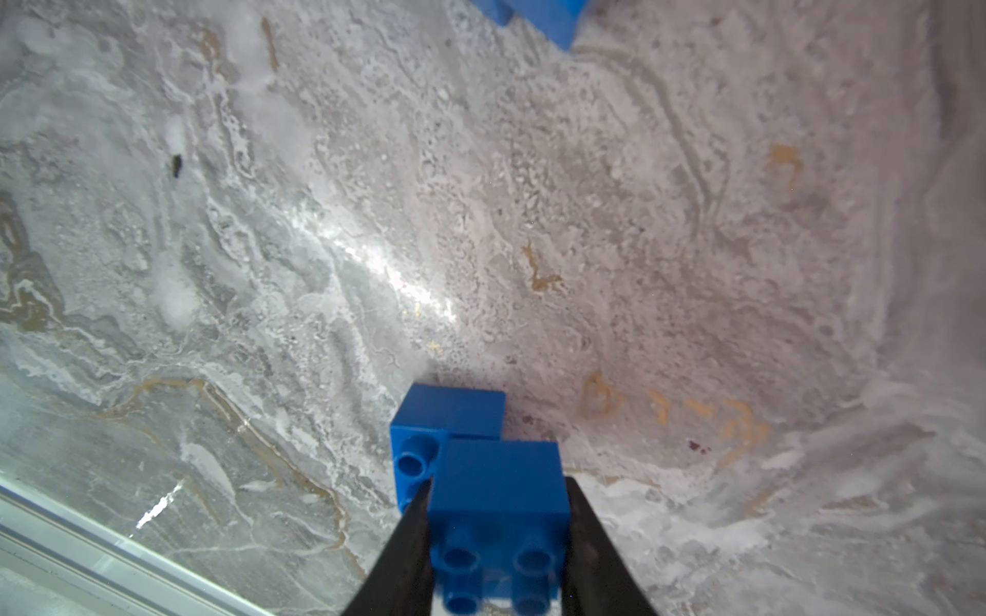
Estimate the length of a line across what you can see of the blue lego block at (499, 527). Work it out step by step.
Physical size ≈ 2.9 cm
Edges: (429, 525), (568, 530)
Apparent size = √((568 − 429)² + (530 − 525)²) = 139 px
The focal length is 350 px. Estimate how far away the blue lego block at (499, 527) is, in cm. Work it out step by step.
Distance = focal length × physical size ÷ apparent size = 350 × 2.9 ÷ 139 = 7.3 cm
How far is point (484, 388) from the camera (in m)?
0.113
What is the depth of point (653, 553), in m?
0.129
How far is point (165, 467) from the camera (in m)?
0.144
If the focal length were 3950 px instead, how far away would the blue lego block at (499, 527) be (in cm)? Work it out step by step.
Distance = focal length × physical size ÷ apparent size = 3950 × 2.9 ÷ 139 = 82.4 cm
